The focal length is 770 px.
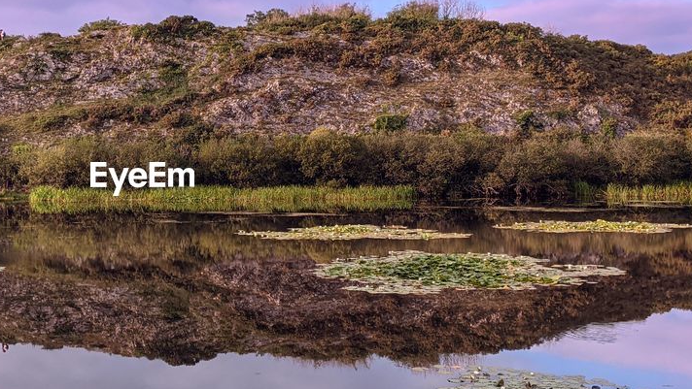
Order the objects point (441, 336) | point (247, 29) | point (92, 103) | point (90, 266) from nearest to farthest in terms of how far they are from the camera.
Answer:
point (441, 336)
point (90, 266)
point (92, 103)
point (247, 29)

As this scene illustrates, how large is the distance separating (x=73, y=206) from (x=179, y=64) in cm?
3078

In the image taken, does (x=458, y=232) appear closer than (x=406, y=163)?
Yes

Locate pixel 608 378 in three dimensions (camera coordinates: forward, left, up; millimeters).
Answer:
(11516, -3692, -2618)

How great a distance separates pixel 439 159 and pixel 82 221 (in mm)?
18648

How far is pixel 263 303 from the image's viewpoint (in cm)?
1630

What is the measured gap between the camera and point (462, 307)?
15845mm

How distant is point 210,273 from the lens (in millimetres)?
19881

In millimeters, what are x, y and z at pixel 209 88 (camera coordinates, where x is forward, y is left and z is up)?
(60559, 10996, 8532)

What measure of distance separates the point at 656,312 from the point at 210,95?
47380mm

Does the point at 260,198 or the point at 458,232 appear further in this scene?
the point at 260,198

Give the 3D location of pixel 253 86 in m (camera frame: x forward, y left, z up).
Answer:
(60.99, 7.50, 8.69)

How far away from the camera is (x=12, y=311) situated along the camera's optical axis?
14975 mm

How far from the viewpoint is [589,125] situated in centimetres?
5757

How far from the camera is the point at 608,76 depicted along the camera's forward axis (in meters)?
68.3

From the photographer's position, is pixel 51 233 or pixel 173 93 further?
pixel 173 93

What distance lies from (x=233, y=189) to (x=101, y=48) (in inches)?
1462

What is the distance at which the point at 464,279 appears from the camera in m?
18.5

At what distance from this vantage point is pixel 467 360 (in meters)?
12.2

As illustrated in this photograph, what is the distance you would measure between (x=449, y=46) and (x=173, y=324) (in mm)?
57909

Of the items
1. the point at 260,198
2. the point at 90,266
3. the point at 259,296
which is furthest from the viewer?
the point at 260,198

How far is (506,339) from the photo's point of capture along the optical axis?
535 inches

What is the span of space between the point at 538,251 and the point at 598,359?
1189 cm
